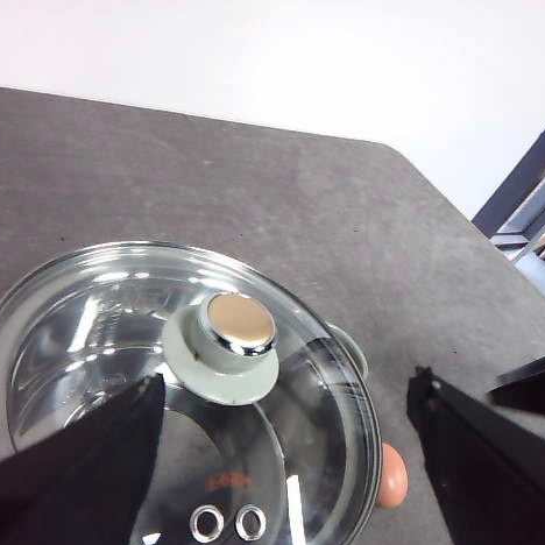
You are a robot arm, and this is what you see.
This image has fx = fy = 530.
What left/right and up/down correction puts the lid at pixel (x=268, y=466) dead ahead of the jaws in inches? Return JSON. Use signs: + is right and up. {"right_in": -0.6, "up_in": -7.6}
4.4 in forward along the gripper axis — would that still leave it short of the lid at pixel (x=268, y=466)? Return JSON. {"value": true}
